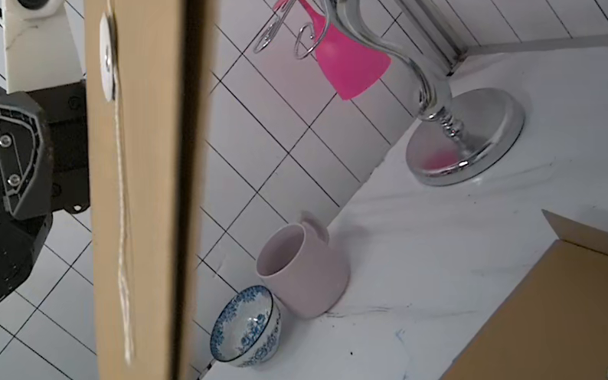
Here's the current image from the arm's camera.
The photo places the spot at (572, 377) at a depth of 0.51 metres.
The nearer to the camera, of the spot at (606, 38) and the spot at (33, 182), is the spot at (33, 182).
The z-distance from the camera to the spot at (346, 316) is 0.73 metres.
The spot at (581, 187) is at a depth of 0.64 metres.
Looking through the camera, the spot at (288, 352) is about 0.75 metres away.
